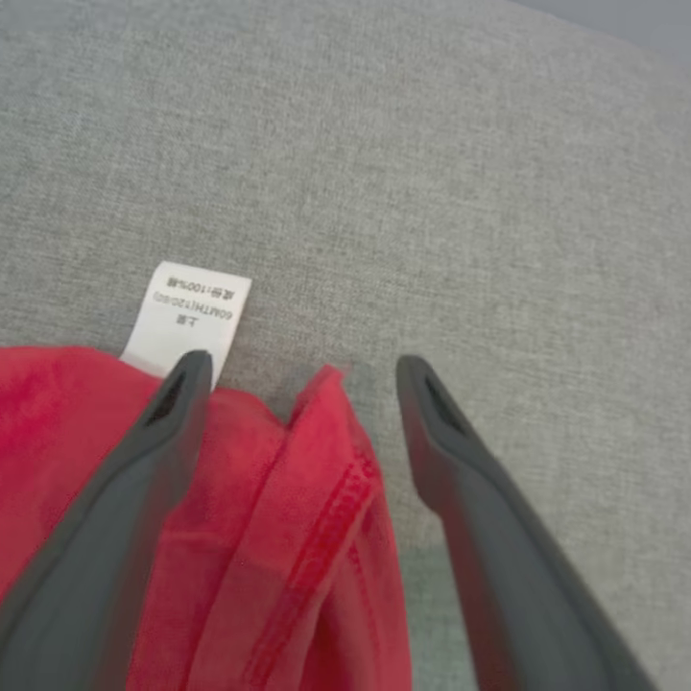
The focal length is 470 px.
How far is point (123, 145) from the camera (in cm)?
12.7
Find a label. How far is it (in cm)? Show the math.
Position in the image: (190, 311)
Endpoints: (140, 307), (234, 337)
Span in pixels = √((234 - 140)² + (337 - 307)²) = 99 px
Actual span ≈ 2.5 cm
Distance from the camera = focal length · actual span / span in pixels = 470 · 2.5 / 99 = 11.9 cm
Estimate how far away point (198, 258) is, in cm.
12.4
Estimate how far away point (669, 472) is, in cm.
13.9
